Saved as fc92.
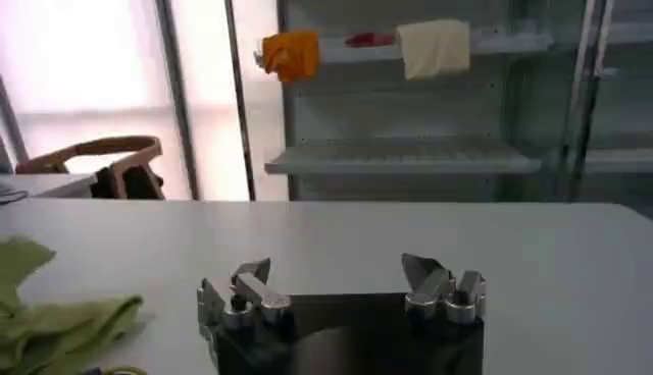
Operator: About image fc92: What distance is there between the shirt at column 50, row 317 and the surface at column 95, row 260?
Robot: 15.2 centimetres
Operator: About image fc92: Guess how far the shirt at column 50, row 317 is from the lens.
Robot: 32.0 centimetres
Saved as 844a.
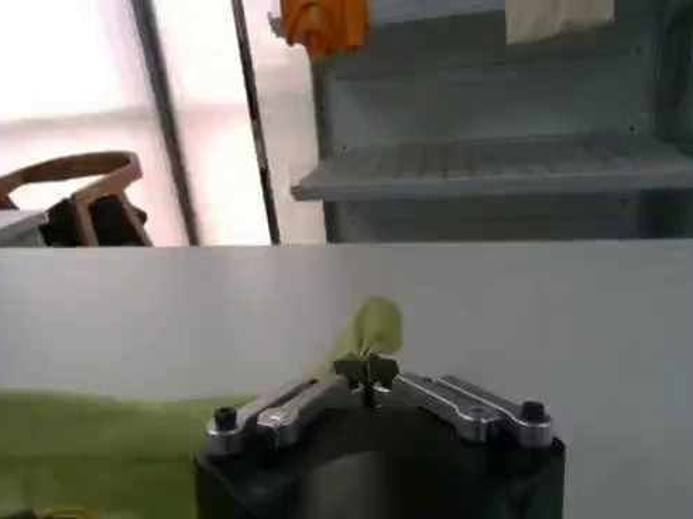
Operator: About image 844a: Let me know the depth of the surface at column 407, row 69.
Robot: 131.0 centimetres
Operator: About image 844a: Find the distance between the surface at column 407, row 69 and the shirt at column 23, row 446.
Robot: 128.2 centimetres
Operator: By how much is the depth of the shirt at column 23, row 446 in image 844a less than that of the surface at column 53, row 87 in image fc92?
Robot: 174.9 centimetres
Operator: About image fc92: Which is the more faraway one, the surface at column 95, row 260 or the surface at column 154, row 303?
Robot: the surface at column 95, row 260
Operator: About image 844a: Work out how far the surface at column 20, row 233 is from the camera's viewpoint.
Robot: 85.1 centimetres
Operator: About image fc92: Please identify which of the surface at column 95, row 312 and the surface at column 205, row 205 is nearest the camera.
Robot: the surface at column 95, row 312
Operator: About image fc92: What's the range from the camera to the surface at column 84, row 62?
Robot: 190.9 centimetres
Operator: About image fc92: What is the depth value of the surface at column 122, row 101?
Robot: 194.0 centimetres
